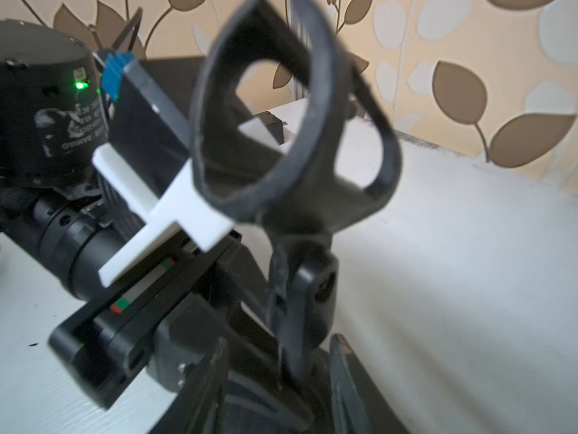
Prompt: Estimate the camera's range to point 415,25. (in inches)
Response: About 16.9 in from the camera.

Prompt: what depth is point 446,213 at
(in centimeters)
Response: I'd estimate 32.9 cm.

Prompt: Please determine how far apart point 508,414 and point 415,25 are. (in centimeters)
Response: Approximately 51.0 cm.

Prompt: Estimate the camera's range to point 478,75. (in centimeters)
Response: About 38.9 cm.

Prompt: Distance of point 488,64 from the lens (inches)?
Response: It's roughly 14.7 in from the lens.

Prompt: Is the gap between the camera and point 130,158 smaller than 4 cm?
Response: Nope.

